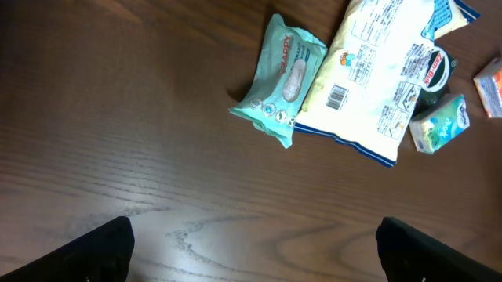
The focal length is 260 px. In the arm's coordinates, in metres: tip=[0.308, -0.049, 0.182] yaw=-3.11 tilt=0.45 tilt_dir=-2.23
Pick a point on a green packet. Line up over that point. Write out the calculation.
Green packet: at (438, 124)
Going straight down, the gripper lands at: (200, 153)
Offset right in the image: about 0.288 m
Offset up in the image: about 0.031 m
Image right, in the arm's axes = (cos(yaw), sin(yaw)) = (cos(-3.11), sin(-3.11)) = (-1.000, -0.032)
Image up, in the arm's axes = (-sin(yaw), cos(yaw)) = (0.032, -1.000)
Move = offset right * image right + offset up * image up = 0.288 * (-1.000, -0.032) + 0.031 * (0.032, -1.000) = (-0.287, -0.040) m
Target = tip + move = (0.308, -0.049) + (-0.287, -0.040) = (0.021, -0.089) m
Length of the move = sqrt((-0.287)^2 + (-0.040)^2) = 0.290 m
Lined up before moving (within 0.02 m)? 0.290 >= 0.02, so no
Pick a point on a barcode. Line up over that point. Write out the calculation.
Barcode: at (339, 91)
Going straight down, the gripper lands at: (200, 153)
Offset right in the image: about 0.140 m
Offset up in the image: about 0.068 m
Image right, in the arm's axes = (cos(yaw), sin(yaw)) = (cos(-3.11), sin(-3.11)) = (-1.000, -0.032)
Image up, in the arm's axes = (-sin(yaw), cos(yaw)) = (0.032, -1.000)
Move = offset right * image right + offset up * image up = 0.140 * (-1.000, -0.032) + 0.068 * (0.032, -1.000) = (-0.138, -0.072) m
Target = tip + move = (0.308, -0.049) + (-0.138, -0.072) = (0.170, -0.121) m
Length of the move = sqrt((-0.138)^2 + (-0.072)^2) = 0.156 m
Lined up before moving (within 0.02 m)? 0.156 >= 0.02, so no
